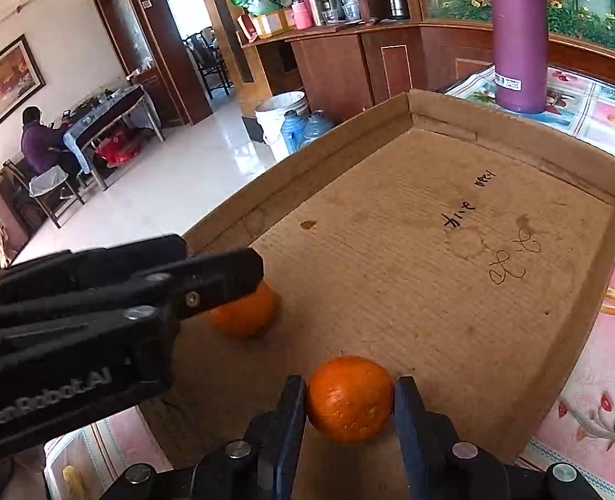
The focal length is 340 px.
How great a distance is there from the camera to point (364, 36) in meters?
1.139

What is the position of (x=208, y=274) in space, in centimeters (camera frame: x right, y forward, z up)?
(-3.4, 11.2, -0.8)

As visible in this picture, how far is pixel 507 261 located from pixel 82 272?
0.216 meters

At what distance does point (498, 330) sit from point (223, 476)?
13.6cm

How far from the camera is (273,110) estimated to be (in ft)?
5.544

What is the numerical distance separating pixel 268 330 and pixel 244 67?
83.67 inches

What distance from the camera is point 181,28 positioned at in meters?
3.349

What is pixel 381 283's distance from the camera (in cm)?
17.8

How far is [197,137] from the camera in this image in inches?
116.13

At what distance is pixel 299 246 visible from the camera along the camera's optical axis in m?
0.219

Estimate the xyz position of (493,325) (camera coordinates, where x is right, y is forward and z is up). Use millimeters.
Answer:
(89, 141, -34)

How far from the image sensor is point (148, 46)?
2.753 metres

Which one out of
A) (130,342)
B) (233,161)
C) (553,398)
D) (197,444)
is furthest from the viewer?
(233,161)

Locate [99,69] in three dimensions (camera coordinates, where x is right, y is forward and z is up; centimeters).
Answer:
(-280.5, 340.0, 249.0)

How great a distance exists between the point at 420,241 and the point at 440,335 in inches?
2.54

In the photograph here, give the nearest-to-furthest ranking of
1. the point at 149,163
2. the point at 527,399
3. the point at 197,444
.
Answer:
the point at 527,399, the point at 197,444, the point at 149,163

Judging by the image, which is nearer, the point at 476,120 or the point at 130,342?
the point at 130,342

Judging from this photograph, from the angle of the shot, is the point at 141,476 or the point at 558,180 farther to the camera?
the point at 558,180

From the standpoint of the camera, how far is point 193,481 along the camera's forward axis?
6.0 cm

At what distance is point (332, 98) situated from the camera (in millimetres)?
1488

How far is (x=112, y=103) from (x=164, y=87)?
1.933 ft

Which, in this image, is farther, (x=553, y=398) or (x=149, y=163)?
(x=149, y=163)

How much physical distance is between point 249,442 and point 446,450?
0.167 ft
